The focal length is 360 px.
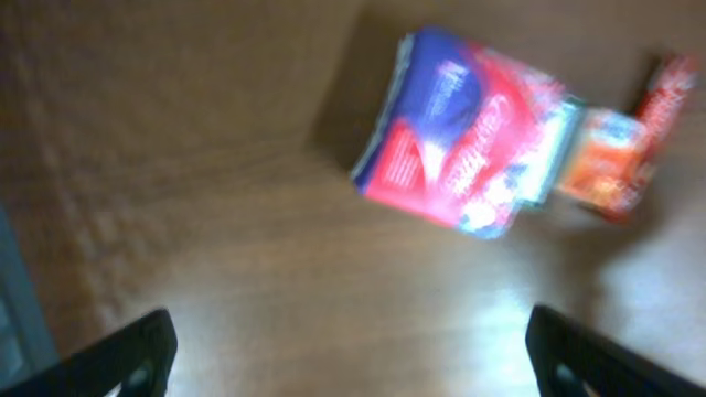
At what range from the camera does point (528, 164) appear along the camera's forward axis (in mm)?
267

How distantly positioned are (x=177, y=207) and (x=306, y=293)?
0.460 ft

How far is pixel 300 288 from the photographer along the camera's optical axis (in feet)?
1.11

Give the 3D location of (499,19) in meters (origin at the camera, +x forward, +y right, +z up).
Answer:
(0.301, 0.123, 0.152)

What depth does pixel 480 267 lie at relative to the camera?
13.50 inches

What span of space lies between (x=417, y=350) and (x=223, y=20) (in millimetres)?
348

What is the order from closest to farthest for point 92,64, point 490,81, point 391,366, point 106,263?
point 490,81
point 92,64
point 106,263
point 391,366

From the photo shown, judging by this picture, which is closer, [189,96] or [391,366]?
[189,96]

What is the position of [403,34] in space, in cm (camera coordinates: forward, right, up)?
(29.9, 4.1, 13.8)

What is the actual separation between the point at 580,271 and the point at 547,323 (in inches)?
12.62

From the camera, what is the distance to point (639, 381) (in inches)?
2.34

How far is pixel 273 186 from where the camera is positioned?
0.32 meters

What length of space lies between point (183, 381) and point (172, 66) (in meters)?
0.29

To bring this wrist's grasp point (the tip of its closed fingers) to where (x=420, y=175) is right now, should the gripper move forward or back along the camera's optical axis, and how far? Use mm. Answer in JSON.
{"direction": "forward", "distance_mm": 168}

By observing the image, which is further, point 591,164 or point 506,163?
point 591,164

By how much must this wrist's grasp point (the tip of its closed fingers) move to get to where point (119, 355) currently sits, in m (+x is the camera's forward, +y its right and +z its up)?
(-0.023, -0.047, 0.002)

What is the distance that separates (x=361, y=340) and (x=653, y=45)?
0.38 m

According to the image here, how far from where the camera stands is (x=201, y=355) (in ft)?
1.13

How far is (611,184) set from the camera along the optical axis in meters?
0.31

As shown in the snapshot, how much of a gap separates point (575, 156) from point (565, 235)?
8.5cm

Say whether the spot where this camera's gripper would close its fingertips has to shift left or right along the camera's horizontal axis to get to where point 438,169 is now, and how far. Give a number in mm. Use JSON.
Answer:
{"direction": "right", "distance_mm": 63}

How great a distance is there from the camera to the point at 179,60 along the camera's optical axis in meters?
0.29

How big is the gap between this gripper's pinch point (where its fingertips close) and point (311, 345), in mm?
280

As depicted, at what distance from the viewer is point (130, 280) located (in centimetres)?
32.7

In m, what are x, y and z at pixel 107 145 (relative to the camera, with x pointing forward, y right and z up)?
(0.303, -0.210, 0.046)

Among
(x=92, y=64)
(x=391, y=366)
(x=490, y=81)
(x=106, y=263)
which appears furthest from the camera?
(x=391, y=366)

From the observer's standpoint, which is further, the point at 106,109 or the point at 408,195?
the point at 106,109
